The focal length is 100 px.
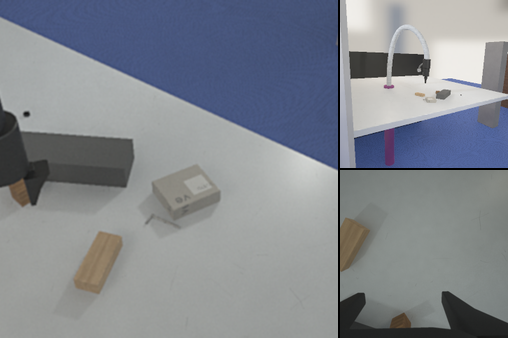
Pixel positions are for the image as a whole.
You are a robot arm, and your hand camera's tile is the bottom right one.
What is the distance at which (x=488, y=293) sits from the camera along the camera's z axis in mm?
187

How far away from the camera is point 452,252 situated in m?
0.169

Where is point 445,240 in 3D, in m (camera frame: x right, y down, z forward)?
(0.034, -0.020, 0.165)

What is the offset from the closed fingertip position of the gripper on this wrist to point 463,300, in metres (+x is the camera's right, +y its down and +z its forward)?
(0.085, 0.044, 0.101)

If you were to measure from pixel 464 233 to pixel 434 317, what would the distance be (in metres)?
0.152

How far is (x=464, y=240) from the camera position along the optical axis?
0.549ft

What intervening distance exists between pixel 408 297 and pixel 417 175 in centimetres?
18.7

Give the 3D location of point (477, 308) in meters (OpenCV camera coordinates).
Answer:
(0.093, 0.097, 0.190)

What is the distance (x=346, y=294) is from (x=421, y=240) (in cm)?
15.4

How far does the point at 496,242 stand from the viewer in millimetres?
172

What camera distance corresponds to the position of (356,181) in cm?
14.1

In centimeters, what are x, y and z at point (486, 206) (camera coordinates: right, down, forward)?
(9.2, -7.1, 16.1)

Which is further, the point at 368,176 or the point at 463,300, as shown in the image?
the point at 463,300

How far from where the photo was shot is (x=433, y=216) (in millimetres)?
157

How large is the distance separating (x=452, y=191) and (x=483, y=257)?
11.2 centimetres

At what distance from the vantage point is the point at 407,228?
157 millimetres

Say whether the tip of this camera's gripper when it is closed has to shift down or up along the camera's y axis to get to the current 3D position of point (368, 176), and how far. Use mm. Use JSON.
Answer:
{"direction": "up", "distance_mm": 143}

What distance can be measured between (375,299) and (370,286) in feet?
0.079

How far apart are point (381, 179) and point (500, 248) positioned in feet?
0.677

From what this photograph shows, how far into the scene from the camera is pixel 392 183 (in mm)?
145

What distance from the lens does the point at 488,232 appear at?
168 mm
